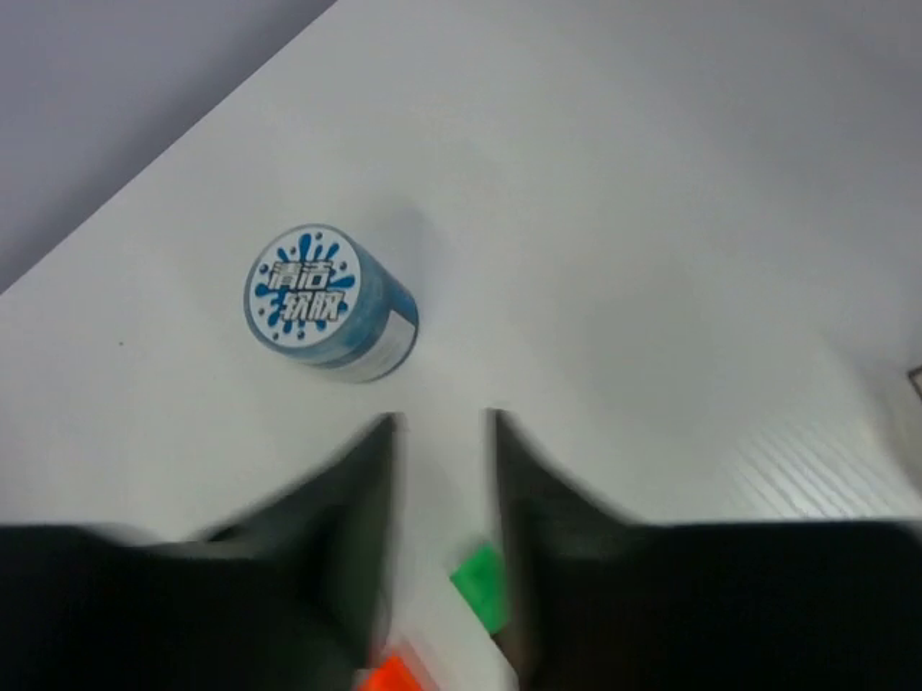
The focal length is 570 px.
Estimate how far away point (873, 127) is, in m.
0.28
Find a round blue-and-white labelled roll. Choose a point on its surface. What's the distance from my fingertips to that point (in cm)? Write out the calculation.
Where the fingertips would meet: pixel (443, 423), depth ≈ 14.9 cm
Round blue-and-white labelled roll: pixel (324, 305), depth ≈ 25.4 cm
Ahead = object depth - fingertip depth = 25.4 - 14.9 = 10.5 cm
Right of the fingertips ≈ -5.7 cm
Down from the fingertips ≈ -3.9 cm
Straight-line distance = √(ahead² + right² + down²) = √(10.5² + (-5.7)² + (-3.9)²) = 12.6 cm
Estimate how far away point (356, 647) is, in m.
0.09
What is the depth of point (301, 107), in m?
0.38
